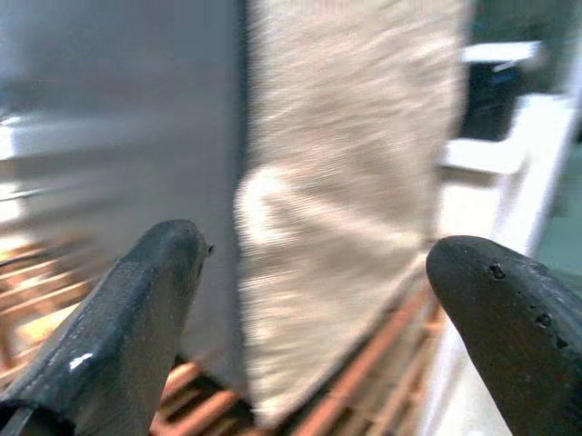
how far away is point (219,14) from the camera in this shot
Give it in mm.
180 mm
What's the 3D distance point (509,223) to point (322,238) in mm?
558 mm
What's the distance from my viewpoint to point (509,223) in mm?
638 mm
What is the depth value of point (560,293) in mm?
65 mm
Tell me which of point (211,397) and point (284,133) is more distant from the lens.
Point (211,397)
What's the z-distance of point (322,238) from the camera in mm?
217 mm
